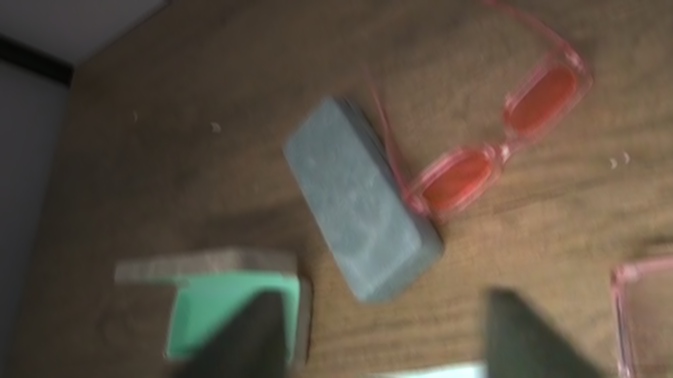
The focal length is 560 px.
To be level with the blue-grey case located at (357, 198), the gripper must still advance 27.0cm.
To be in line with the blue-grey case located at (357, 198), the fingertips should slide 1.9cm to the left.
